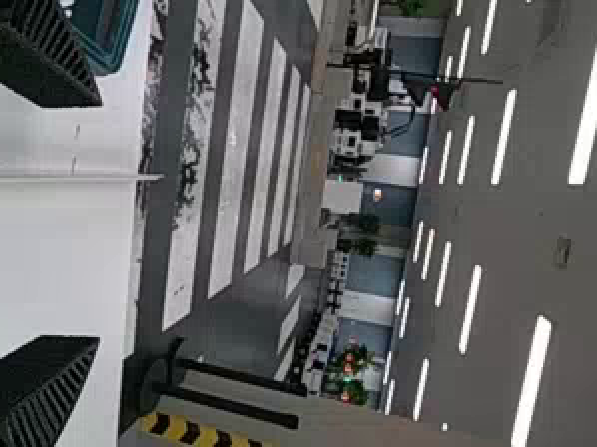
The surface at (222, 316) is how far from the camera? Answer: 374cm
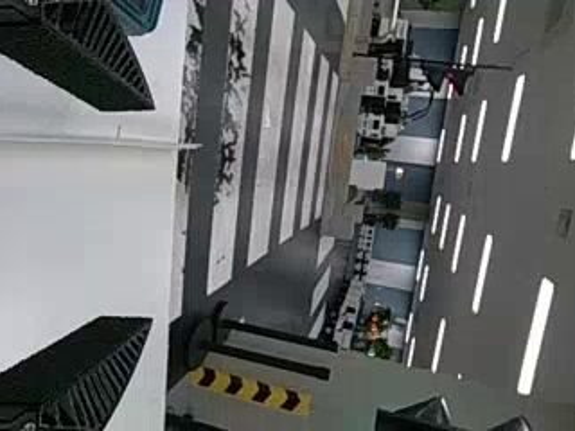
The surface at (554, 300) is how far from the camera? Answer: 354cm
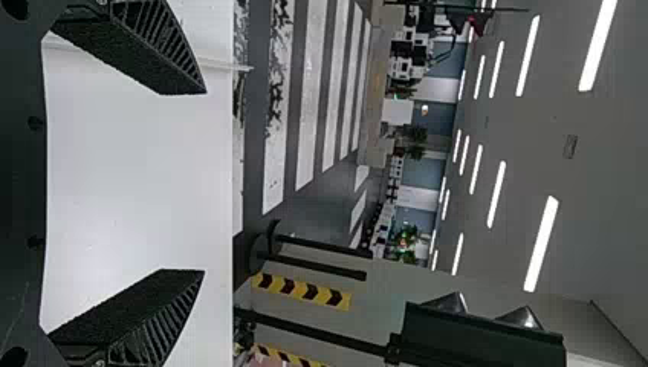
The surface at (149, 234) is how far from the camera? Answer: 46cm
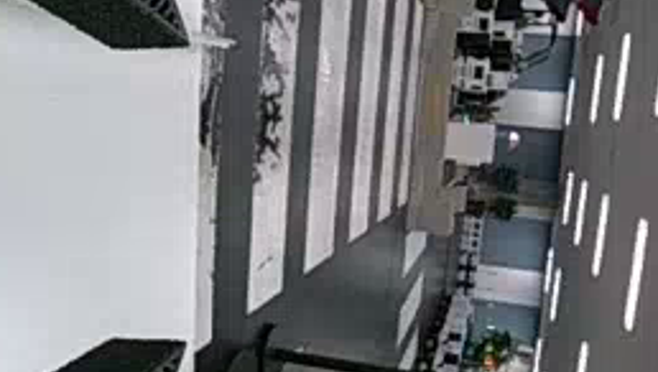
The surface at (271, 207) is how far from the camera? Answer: 276cm
